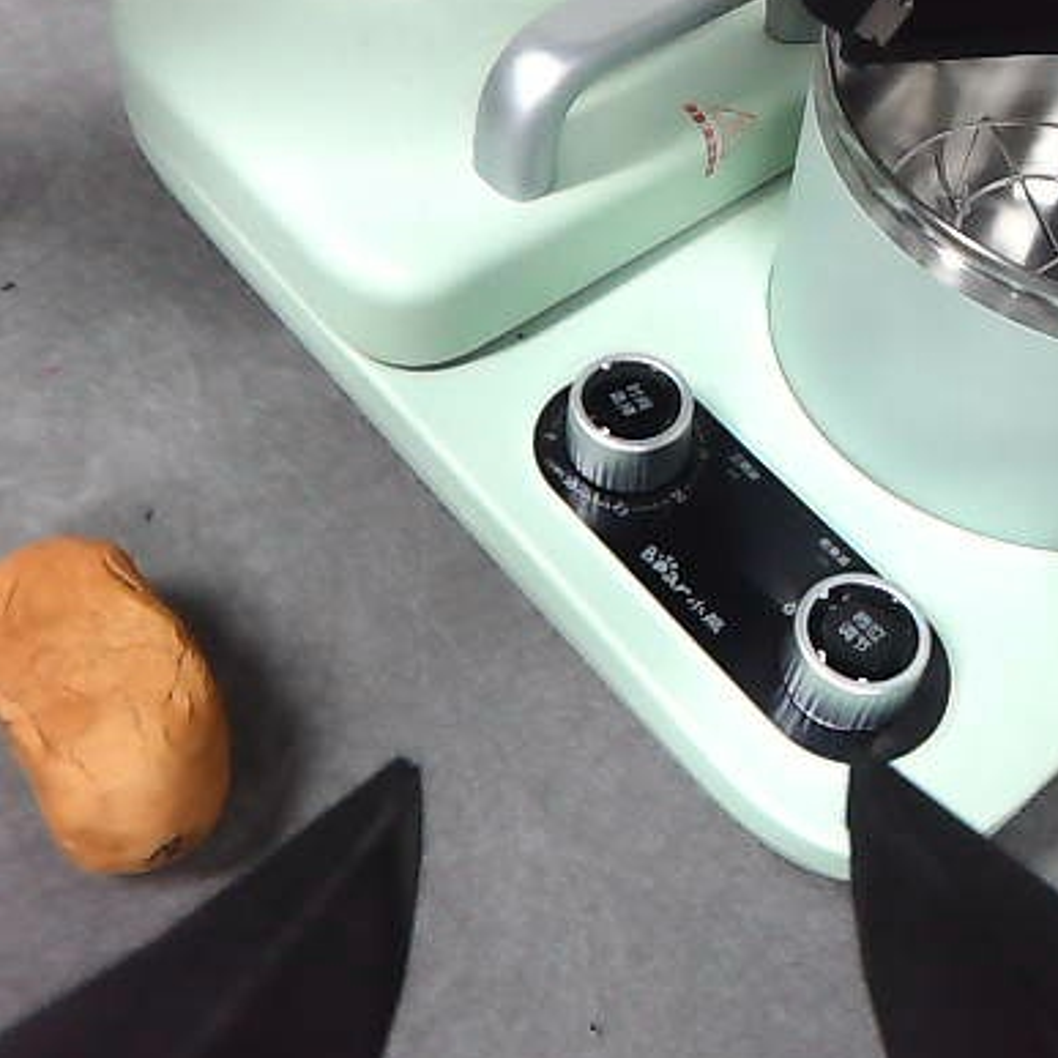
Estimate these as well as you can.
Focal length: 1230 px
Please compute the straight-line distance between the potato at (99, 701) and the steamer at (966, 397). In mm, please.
About 222 mm.
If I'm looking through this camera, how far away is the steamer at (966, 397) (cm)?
About 29.5 cm.
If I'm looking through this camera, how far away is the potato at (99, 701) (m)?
About 0.301 m.
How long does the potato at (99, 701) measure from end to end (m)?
About 0.090 m.
